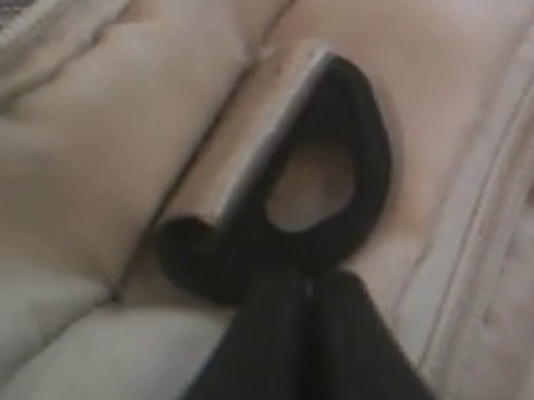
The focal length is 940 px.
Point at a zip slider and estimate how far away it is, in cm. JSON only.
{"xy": [304, 106], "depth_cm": 15.2}
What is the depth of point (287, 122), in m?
0.149
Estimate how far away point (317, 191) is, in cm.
15.5
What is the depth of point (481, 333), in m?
0.145
